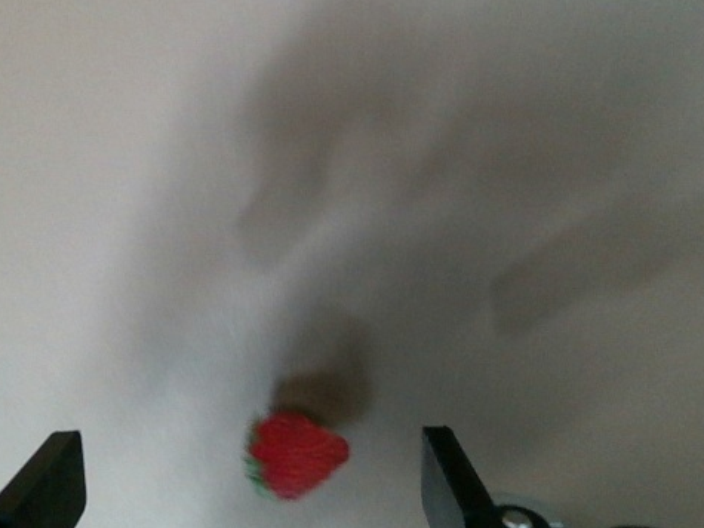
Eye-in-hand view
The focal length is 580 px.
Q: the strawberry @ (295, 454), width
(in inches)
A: 1.2 inches
